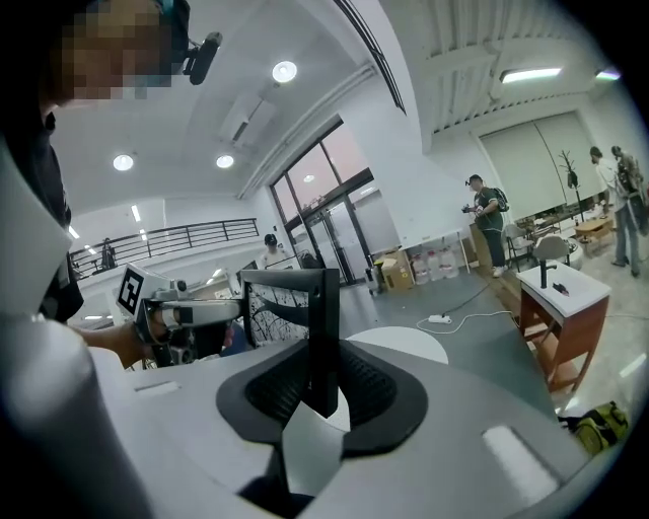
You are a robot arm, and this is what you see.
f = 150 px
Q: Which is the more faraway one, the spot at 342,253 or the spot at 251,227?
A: The spot at 251,227
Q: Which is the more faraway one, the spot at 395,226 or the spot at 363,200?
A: The spot at 363,200
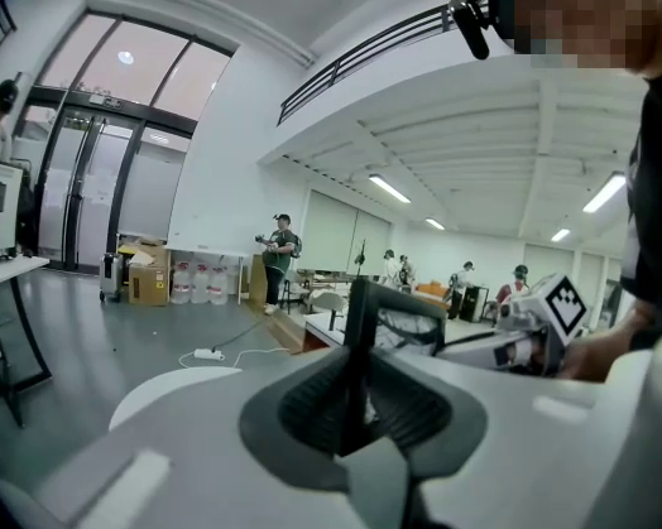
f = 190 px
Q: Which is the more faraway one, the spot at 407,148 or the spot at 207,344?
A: The spot at 407,148
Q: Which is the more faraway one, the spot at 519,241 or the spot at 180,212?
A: The spot at 519,241
